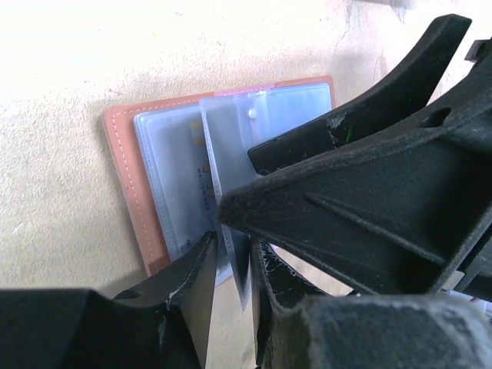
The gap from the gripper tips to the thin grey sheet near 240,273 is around 18mm.
